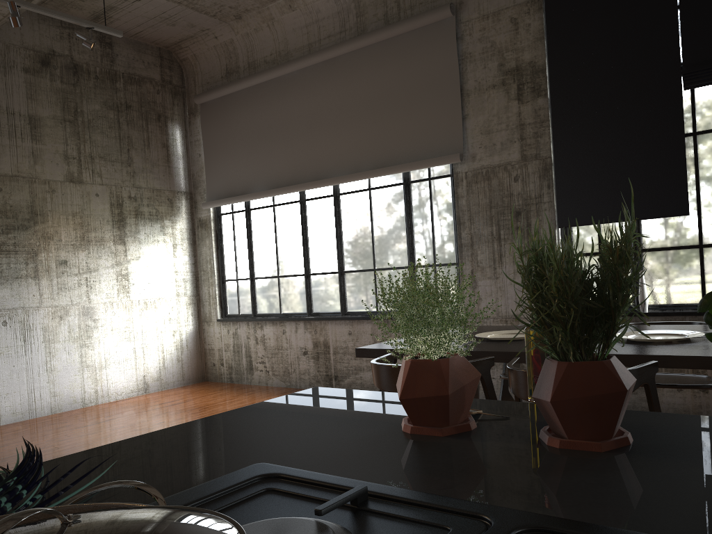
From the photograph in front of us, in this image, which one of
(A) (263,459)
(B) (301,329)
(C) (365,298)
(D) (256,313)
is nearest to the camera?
(A) (263,459)

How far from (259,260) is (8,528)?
353 inches

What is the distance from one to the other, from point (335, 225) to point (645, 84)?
4.03 meters

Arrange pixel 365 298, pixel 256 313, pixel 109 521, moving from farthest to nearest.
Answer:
pixel 256 313 → pixel 365 298 → pixel 109 521

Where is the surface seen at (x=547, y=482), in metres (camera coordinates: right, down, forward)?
(0.23, 0.23, 0.72)

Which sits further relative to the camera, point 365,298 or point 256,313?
point 256,313

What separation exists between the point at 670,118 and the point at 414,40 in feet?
9.88

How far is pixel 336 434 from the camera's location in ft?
3.31

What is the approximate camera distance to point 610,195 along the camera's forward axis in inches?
239

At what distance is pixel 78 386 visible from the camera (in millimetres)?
8261

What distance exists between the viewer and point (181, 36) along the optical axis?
9177mm

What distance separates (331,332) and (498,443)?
743cm

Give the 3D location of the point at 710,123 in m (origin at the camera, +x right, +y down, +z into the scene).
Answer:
(3.22, -1.48, 5.59)

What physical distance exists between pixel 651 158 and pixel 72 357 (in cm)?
730

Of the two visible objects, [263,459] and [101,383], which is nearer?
[263,459]

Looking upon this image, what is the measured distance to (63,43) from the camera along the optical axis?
8.29 meters

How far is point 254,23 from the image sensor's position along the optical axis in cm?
867

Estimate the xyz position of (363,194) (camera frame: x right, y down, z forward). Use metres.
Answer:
(0.09, -1.20, 7.99)

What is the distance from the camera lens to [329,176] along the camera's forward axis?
8.11 meters

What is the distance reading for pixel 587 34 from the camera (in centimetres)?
612

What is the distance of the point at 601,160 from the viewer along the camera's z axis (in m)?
6.10

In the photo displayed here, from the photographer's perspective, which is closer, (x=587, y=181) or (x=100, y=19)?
(x=587, y=181)

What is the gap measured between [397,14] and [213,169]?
146 inches
